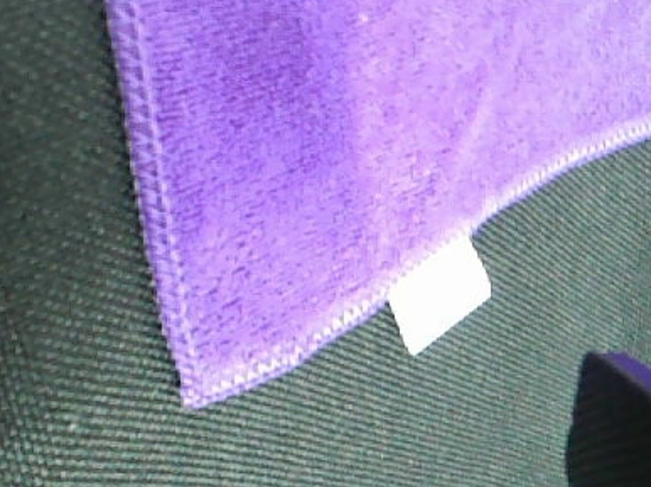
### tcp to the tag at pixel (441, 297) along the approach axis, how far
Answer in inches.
2.8

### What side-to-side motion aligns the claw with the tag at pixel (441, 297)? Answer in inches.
right by 1.6

